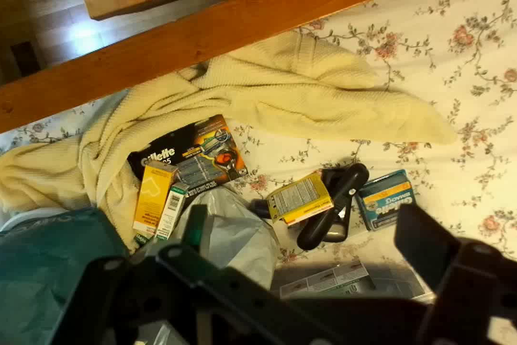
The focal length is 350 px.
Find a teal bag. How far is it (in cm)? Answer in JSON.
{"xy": [3, 283], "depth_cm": 48.8}
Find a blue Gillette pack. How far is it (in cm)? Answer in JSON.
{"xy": [386, 192], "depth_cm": 63.5}
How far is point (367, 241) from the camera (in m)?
0.715
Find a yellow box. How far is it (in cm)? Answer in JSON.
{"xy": [160, 171], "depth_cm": 62.0}
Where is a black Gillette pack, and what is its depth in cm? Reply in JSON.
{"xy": [196, 147], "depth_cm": 65.0}
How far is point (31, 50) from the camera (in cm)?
133.3
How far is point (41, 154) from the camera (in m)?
0.679
